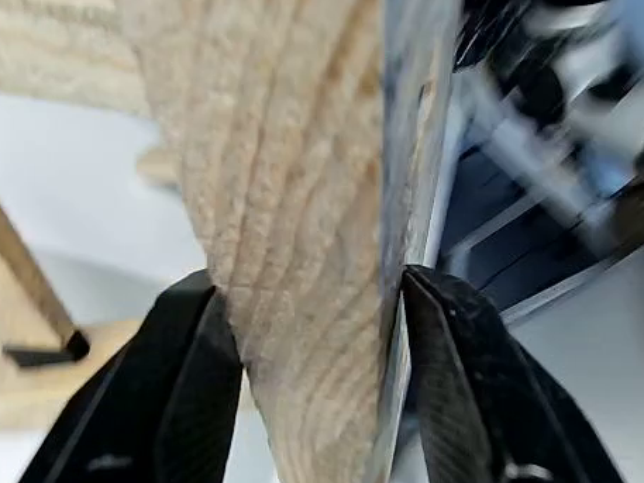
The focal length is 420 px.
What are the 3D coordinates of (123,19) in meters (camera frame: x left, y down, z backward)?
(0.026, -0.029, -0.058)

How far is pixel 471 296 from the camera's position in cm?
7.4

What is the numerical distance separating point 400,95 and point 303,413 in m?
0.067

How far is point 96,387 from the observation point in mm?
62

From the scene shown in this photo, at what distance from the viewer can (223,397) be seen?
7.7cm

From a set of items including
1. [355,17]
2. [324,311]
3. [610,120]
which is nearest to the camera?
[355,17]

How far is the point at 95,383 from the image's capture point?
0.063 metres

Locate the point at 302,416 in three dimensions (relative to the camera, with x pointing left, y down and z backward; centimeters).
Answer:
(0.4, 3.8, -9.2)

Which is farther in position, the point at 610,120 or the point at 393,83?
the point at 610,120

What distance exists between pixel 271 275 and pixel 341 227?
0.016 m

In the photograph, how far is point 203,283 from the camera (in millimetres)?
80

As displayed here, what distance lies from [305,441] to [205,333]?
0.044m

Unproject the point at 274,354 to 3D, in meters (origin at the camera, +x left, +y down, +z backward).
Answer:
(0.009, 0.022, -0.082)

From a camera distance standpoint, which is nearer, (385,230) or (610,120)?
(385,230)

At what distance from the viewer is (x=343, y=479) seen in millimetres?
104

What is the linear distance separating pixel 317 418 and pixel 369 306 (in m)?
0.036

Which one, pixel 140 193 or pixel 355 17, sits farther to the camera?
pixel 140 193

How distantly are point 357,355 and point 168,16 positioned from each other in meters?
0.059

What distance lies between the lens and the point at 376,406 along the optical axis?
0.084 metres

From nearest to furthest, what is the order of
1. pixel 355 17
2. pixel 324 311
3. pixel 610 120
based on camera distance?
pixel 355 17
pixel 324 311
pixel 610 120

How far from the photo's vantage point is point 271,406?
0.093 metres

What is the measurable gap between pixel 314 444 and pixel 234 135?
0.237ft

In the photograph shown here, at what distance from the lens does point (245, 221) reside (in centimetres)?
6.7
